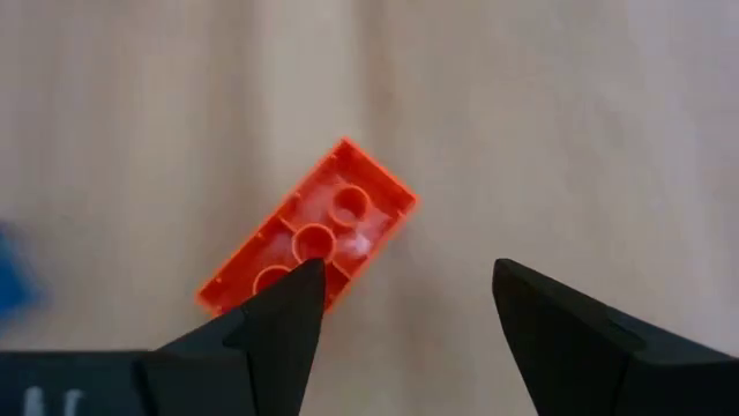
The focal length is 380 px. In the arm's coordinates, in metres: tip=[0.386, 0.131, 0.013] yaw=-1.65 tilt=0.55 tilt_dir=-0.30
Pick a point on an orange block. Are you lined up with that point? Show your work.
Orange block: at (306, 243)
Going straight down, the gripper lands at: (397, 275)
Offset right in the picture ≈ -0.030 m
Offset up in the picture ≈ 0.010 m
Picture right, in the arm's axes = (cos(yaw), sin(yaw)) = (cos(-1.65), sin(-1.65)) = (-0.079, -0.997)
Picture up, in the arm's axes = (-sin(yaw), cos(yaw)) = (0.997, -0.079)
Move = offset right * picture right + offset up * picture up = -0.030 * (-0.079, -0.997) + 0.010 * (0.997, -0.079) = (0.012, 0.029) m
Target = tip + move = (0.386, 0.131) + (0.012, 0.029) = (0.398, 0.160) m
Distance to move = sqrt(0.012^2 + 0.029^2) = 0.031 m
Lined up (within 0.02 m)? 0.031 >= 0.02, so no
